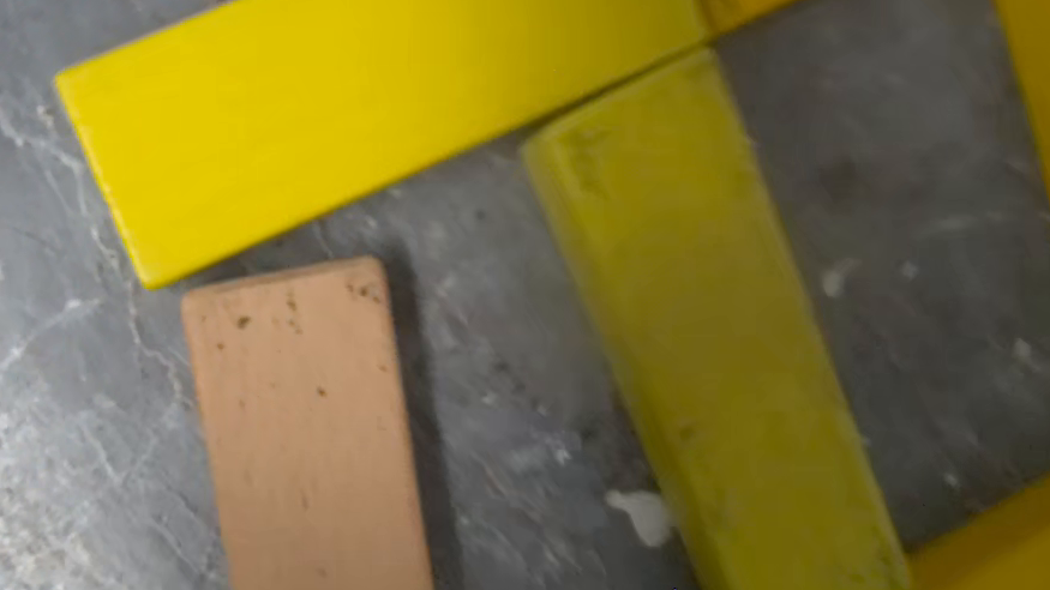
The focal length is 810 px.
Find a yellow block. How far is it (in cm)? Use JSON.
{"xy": [645, 175], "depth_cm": 11.7}
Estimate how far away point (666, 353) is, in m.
0.12
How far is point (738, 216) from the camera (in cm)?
11.9
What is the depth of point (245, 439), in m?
0.11
